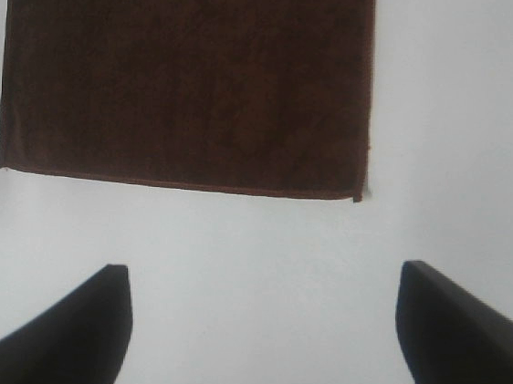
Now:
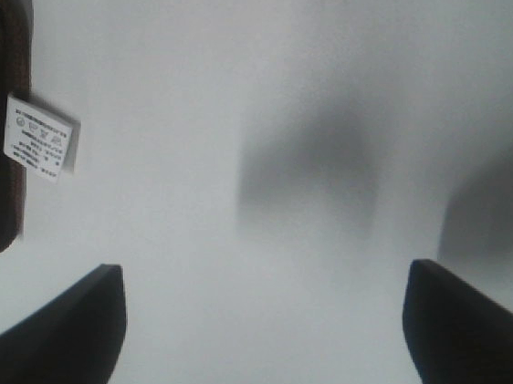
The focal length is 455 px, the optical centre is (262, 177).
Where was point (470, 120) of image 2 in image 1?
out of view
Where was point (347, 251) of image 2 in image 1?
[429, 22]
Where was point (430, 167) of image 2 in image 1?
out of view
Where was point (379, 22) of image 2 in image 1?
out of view
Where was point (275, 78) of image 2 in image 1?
out of view
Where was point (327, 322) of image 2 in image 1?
[419, 74]
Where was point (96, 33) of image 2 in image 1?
out of view
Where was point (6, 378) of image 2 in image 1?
on the gripper
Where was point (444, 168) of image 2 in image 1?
out of view
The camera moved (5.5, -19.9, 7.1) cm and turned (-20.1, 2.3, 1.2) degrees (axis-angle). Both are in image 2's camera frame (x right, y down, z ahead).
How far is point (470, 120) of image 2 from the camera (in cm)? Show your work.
In image 1: out of view, so can't triangulate
Depth ≈ 12.1 cm
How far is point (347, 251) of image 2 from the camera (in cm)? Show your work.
In image 1: (429, 22)
Lens distortion: small
Corrected for the turn = (429, 22) rotated by (20.1, -2.3, -1.2) degrees = (436, -190)
Shift in y = -190 − 251 = -441 px
Pixels from centre = -190 − 177 = -367 px
Depth = (focal length × move down − pixels from centre × move ahead) ÷ shift = (455 × (-19.9) − (-367) × 7.1) ÷ (-441) = (-9054.5 − (-2605.7)) ÷ (-441) = -6448.8 ÷ (-441) = 14.6 cm
